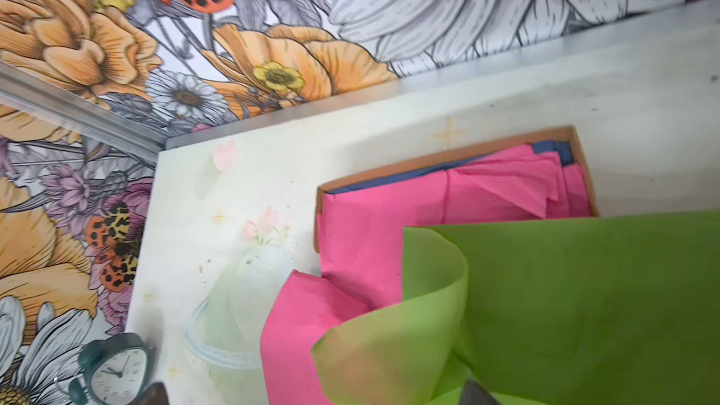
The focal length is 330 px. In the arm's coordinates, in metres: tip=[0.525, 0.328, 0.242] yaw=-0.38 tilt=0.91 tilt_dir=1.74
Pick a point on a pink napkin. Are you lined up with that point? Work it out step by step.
Pink napkin: pixel (359, 264)
Going straight down, the gripper lands at: (465, 340)
Offset right in the picture ≈ -0.076 m
Offset up in the picture ≈ 0.060 m
Picture right, in the arm's axes = (cos(yaw), sin(yaw)) = (cos(-0.38), sin(-0.38)) = (0.929, -0.371)
Picture up, in the arm's axes = (-sin(yaw), cos(yaw)) = (0.371, 0.929)
Move = offset right × picture right + offset up × picture up = -0.076 × (0.929, -0.371) + 0.060 × (0.371, 0.929) = (-0.048, 0.084) m
Goal = tip + move = (0.525, 0.328) + (-0.048, 0.084) = (0.477, 0.412) m
Distance to move = √((-0.048)² + 0.084²) = 0.097 m
Lined up (within 0.02 m)? 0.097 ≥ 0.02, so no
